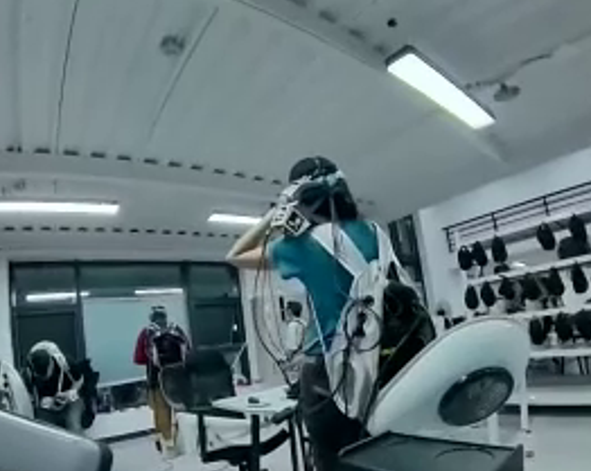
Which is farther from the spot the photo was taken from, point (x=533, y=411) or point (x=371, y=192)?
Point (x=371, y=192) is the farther one.
is point (x=533, y=415) closer than 6 metres to the camera
(Y/N)
Y
is point (x=195, y=372) closer than 5 metres to the camera
(Y/N)
Y
Less than 3 metres between the lens and point (x=296, y=41)? (Y/N)
Y
How far away does point (x=48, y=109) sit from the point where this was shot?
2.01 metres from the camera.
What distance separates point (x=533, y=415) from point (x=48, y=109)?
approx 4.59 metres
Distance from camera to point (x=249, y=194): does it exceed 5 metres? (Y/N)
N
Kindly provide the distance between point (x=296, y=41) and point (x=533, y=411).
Approximately 3.60 metres.
